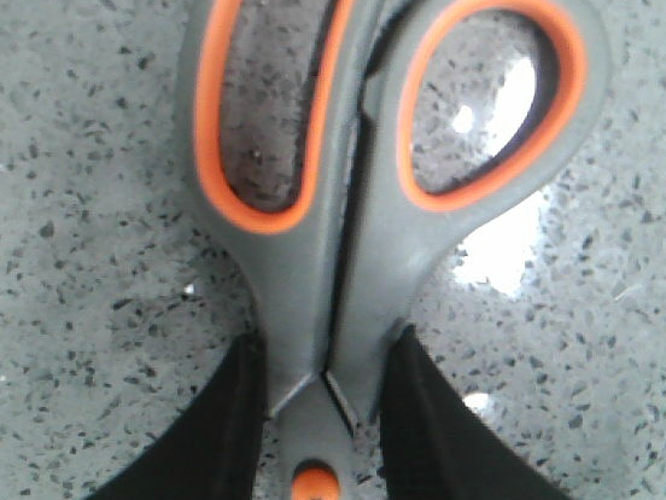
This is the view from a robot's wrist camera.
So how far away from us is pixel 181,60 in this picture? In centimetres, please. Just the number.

11.5

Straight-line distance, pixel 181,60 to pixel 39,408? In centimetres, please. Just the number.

8.3

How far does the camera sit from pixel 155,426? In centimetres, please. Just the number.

13.4

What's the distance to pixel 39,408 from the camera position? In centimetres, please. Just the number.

13.5

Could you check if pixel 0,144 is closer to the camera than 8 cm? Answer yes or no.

no

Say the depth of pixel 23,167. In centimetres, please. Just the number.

12.6

